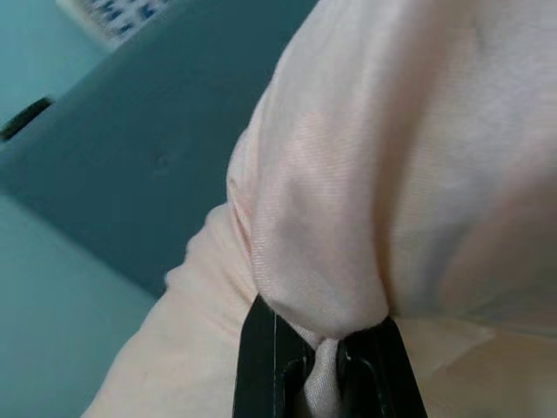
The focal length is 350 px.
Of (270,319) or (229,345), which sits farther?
(229,345)

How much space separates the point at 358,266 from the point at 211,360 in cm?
7.4

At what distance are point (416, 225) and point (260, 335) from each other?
3.6 centimetres

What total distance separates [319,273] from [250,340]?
21mm

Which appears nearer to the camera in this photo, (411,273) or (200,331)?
(411,273)

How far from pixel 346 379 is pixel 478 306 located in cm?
3.1

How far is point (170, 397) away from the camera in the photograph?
0.12 meters

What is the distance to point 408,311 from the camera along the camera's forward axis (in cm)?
7.2

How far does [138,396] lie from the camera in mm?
123

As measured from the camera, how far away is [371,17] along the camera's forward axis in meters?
0.06

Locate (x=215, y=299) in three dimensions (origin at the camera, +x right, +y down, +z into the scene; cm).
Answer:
(-2.3, 3.5, 13.0)

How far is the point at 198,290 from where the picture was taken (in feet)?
0.44

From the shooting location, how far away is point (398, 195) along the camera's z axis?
0.201 feet

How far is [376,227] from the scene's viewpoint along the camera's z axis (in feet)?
0.20

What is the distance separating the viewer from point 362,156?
0.188 feet

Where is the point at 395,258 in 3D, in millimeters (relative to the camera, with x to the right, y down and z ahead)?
(21, 10, 64)

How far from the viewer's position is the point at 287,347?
6.7 cm

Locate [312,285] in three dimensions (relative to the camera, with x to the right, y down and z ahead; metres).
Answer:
(0.006, 0.015, 0.065)

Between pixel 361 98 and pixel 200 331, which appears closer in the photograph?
pixel 361 98
